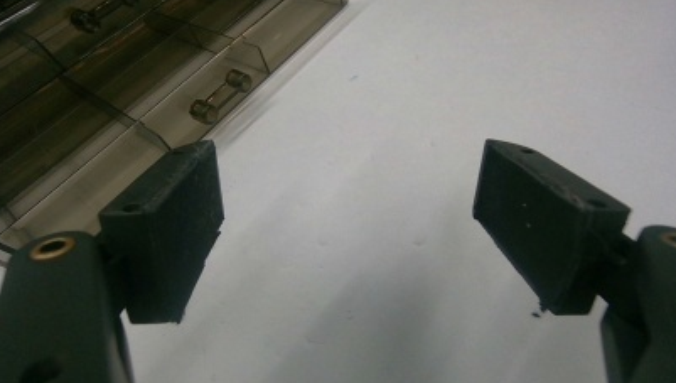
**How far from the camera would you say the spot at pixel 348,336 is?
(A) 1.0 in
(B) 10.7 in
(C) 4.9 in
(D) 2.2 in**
C

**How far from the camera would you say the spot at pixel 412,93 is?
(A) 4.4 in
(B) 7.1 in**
B

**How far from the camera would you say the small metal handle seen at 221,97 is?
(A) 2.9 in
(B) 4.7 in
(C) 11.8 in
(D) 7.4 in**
D

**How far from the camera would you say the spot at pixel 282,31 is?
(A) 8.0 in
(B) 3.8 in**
A

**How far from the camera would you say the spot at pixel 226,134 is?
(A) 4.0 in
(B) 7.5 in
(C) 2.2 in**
B

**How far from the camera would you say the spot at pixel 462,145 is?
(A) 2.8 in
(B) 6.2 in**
B

